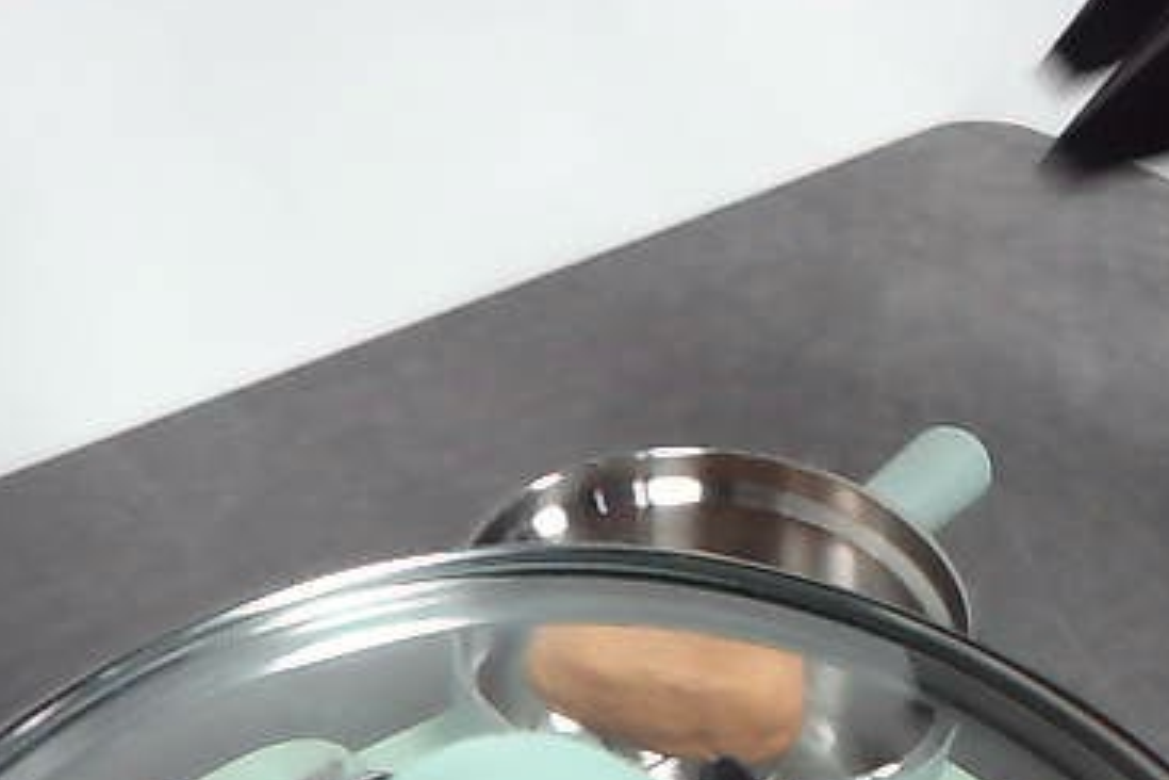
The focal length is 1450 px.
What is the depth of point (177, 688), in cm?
17.3
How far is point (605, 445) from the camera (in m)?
0.74
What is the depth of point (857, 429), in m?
0.75
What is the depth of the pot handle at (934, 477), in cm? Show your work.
Physical size: about 3.1 cm
Opposite edges: (905, 444), (962, 509)
Size in pixels = sqrt((962 - 905)^2 + (509 - 444)^2) = 86 px
Depth = focal length * physical size / size in pixels = 1450 * 3.1 / 86 = 52.3 cm
